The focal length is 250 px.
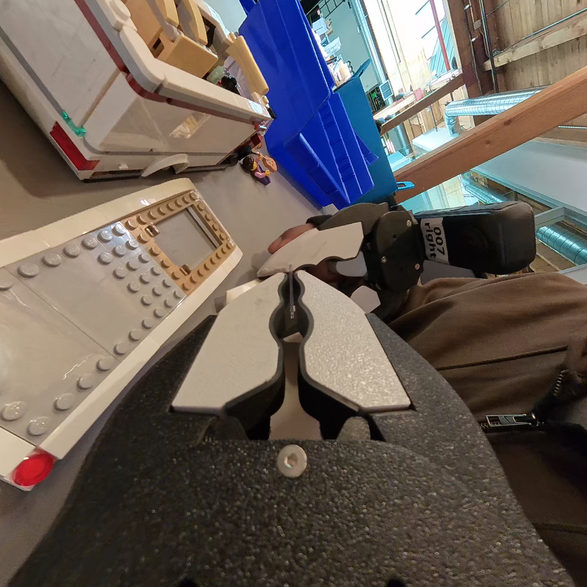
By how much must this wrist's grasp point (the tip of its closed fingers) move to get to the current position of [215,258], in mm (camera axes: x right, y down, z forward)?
(-52, -13, 21)

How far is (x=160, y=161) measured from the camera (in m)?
0.140

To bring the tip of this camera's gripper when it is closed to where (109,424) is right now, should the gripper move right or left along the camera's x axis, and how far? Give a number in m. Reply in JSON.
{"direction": "left", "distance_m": 0.044}

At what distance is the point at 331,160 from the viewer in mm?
502

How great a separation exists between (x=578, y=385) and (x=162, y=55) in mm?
382

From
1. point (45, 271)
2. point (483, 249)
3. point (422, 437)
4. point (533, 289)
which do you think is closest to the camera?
point (422, 437)

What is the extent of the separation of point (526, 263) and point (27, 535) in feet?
0.820

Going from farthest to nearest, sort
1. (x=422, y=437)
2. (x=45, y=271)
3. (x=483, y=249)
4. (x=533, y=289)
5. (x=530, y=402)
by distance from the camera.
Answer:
1. (x=533, y=289)
2. (x=530, y=402)
3. (x=483, y=249)
4. (x=45, y=271)
5. (x=422, y=437)

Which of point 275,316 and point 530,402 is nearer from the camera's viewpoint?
point 275,316

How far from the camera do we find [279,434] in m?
0.174

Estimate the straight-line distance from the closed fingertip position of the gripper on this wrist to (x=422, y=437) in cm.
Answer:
10.2

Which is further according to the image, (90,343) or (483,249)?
(483,249)

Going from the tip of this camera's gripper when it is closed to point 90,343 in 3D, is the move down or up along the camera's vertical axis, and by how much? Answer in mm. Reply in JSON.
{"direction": "down", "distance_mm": 29}

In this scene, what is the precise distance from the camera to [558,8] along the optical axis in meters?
2.763

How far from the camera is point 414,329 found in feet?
1.139

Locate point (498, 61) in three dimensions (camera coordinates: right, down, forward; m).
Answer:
(3.124, -3.538, 3.753)

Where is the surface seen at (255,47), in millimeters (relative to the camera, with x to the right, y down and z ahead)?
(-58, -379, 380)

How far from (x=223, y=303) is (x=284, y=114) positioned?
297 millimetres

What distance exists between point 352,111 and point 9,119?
93.8 centimetres

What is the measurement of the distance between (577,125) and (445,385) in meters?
4.963

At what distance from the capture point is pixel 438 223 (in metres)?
0.195

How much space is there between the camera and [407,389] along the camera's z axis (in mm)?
68

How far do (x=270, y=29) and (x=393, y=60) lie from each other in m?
6.092

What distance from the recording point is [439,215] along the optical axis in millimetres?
193

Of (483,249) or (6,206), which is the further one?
(483,249)

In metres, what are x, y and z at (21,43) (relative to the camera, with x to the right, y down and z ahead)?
(-0.097, -0.089, 0.088)

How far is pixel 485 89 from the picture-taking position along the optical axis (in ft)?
14.097
